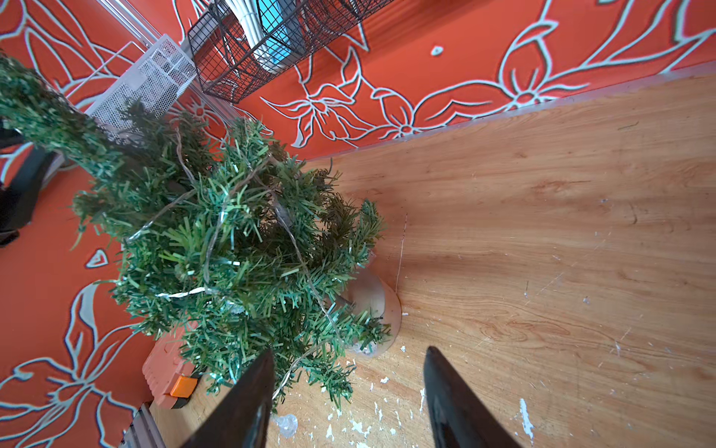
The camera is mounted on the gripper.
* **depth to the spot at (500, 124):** 444 millimetres
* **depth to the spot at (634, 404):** 211 millimetres
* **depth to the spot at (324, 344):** 230 millimetres
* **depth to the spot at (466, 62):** 435 millimetres
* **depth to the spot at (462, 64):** 440 millimetres
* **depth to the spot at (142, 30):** 621 millimetres
